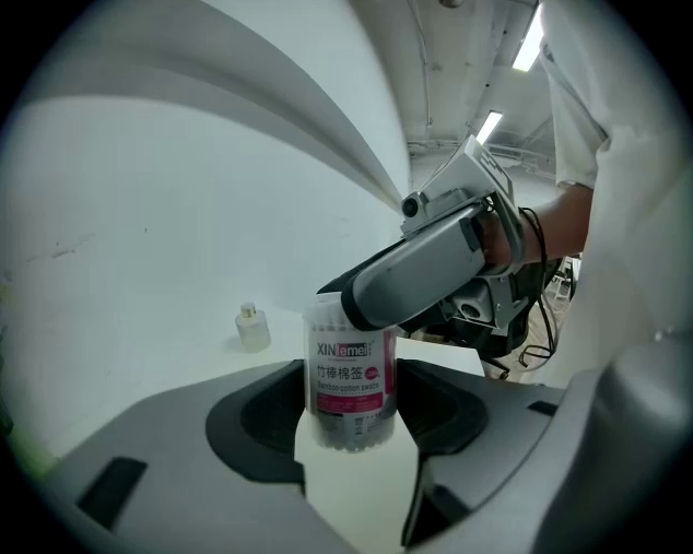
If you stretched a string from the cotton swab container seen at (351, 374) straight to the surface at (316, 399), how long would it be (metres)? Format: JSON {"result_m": 0.026}
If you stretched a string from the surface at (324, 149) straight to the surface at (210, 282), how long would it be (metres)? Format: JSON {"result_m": 0.783}
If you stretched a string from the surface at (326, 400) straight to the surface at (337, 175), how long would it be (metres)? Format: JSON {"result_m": 1.014}
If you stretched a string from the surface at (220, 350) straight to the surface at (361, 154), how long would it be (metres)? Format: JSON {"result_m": 1.209}
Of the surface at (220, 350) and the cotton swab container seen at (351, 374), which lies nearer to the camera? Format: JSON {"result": "cotton swab container seen at (351, 374)"}
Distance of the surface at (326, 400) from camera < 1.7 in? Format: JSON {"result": false}
